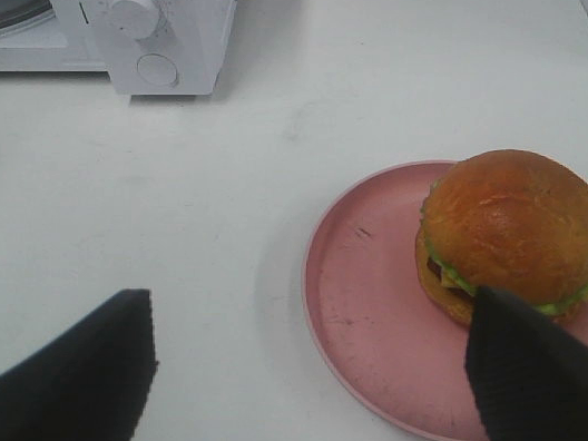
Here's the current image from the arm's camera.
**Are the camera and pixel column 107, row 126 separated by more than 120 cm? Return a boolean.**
false

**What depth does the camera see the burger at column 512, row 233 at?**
30.2 cm

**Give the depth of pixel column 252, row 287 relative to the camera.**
40.9 cm

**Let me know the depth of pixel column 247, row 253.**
42.7 cm

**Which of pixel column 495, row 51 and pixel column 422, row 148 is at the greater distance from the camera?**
pixel column 495, row 51

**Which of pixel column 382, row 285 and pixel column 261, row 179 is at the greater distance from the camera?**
pixel column 261, row 179

